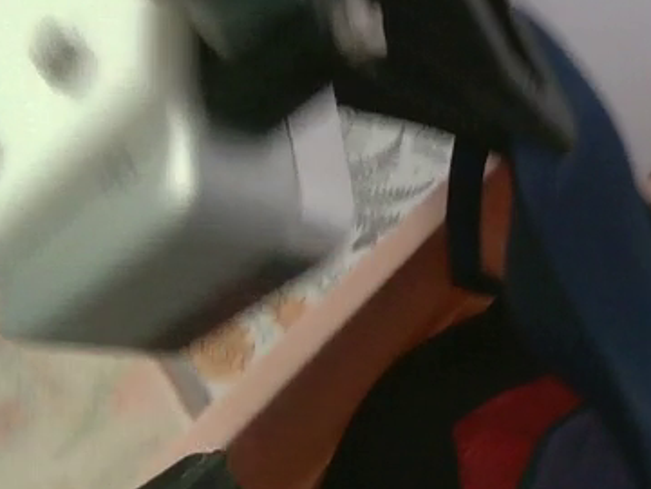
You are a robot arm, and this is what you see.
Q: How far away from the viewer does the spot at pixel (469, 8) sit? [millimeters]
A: 136
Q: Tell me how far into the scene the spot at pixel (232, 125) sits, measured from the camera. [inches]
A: 3.3
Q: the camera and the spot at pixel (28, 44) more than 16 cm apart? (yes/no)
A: No.
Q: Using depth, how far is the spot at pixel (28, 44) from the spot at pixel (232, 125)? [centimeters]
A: 2.9
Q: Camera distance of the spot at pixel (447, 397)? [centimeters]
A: 29.2
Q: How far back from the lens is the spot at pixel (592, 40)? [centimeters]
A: 46.4
